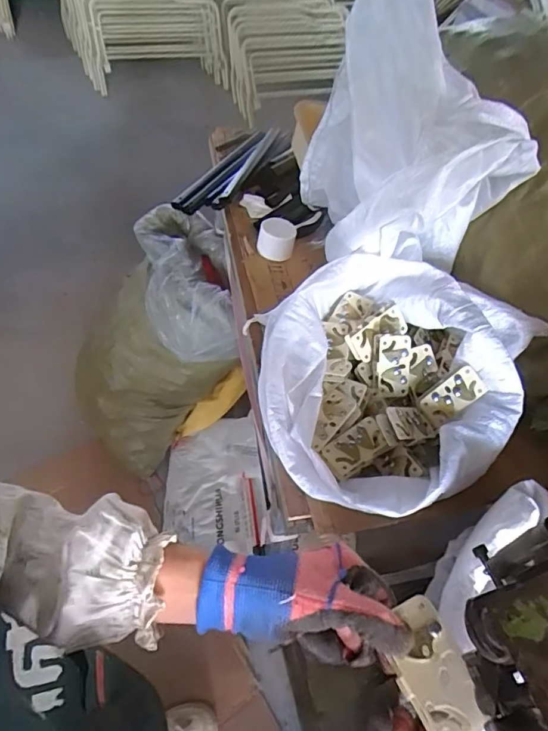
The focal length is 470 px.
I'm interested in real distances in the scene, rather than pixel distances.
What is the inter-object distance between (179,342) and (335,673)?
887mm

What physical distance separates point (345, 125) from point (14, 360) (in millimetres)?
1574

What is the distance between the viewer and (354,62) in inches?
26.03

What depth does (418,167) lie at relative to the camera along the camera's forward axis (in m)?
0.521

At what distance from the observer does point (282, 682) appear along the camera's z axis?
1168 millimetres

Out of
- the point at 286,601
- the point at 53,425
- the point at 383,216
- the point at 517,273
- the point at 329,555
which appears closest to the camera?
the point at 286,601

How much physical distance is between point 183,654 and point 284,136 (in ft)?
4.163

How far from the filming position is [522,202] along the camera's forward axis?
690 millimetres

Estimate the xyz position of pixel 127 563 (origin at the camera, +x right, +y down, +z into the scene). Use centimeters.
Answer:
(-10.3, 14.0, 34.1)

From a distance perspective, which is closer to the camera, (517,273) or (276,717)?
(517,273)

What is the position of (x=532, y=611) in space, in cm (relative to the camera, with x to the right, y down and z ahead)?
(8.6, 8.1, 15.6)

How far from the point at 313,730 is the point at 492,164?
3.994 ft

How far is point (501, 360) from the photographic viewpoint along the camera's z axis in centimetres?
56.3

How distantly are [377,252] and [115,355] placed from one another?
0.901 meters

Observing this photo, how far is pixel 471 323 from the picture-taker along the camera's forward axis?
0.548 meters

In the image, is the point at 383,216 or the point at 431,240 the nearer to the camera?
the point at 383,216

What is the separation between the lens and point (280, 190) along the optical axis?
96.0 cm

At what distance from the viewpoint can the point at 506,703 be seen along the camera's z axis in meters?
0.247

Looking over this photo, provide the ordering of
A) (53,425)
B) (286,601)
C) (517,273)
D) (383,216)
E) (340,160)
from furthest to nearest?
1. (53,425)
2. (340,160)
3. (517,273)
4. (383,216)
5. (286,601)

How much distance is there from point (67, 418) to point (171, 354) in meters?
0.836

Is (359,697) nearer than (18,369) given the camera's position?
Yes

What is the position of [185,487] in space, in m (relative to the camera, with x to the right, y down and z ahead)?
(-0.275, 0.380, 1.487)

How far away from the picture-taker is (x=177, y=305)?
3.843ft
